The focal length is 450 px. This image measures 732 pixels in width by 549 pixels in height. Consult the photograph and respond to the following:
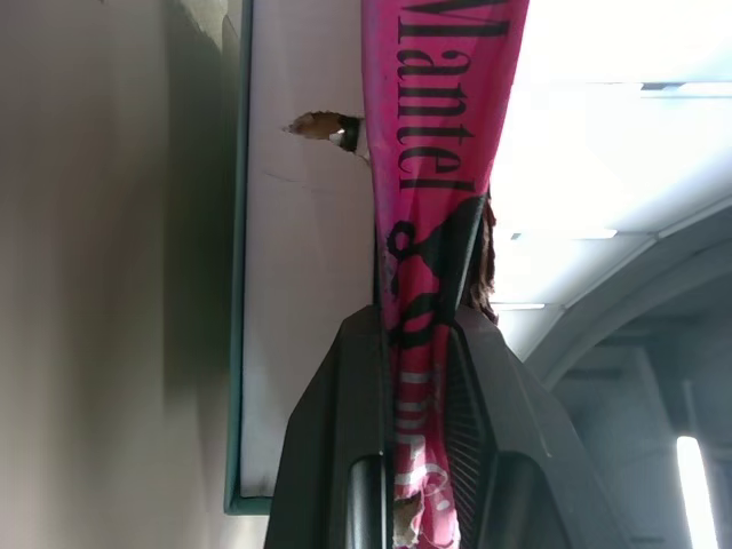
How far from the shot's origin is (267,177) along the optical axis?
0.099 m

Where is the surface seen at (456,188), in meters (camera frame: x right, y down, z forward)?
(0.016, -0.015, 0.078)

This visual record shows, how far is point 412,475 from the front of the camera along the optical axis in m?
0.089

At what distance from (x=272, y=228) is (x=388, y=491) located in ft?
0.197

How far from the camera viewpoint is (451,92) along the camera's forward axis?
7.7cm

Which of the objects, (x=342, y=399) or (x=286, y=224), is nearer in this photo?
(x=342, y=399)

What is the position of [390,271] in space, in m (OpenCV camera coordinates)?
(0.004, -0.001, 0.080)

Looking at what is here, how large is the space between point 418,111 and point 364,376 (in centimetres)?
4.5

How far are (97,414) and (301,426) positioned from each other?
0.043 meters

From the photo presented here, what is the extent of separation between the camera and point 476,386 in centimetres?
6.7

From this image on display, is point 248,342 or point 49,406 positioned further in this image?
point 248,342

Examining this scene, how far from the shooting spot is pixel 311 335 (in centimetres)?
10.2

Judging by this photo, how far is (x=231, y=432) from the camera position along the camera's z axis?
0.101 m

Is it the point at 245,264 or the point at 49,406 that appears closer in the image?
the point at 49,406

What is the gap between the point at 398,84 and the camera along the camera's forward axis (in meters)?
0.077

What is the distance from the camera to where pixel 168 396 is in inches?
4.09

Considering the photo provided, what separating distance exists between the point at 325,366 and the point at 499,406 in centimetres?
2.8

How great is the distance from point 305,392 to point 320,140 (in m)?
0.057

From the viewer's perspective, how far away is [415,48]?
76mm

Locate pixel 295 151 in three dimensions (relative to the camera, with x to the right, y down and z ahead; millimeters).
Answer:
(-15, -28, 100)

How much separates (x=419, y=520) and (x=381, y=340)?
45 millimetres
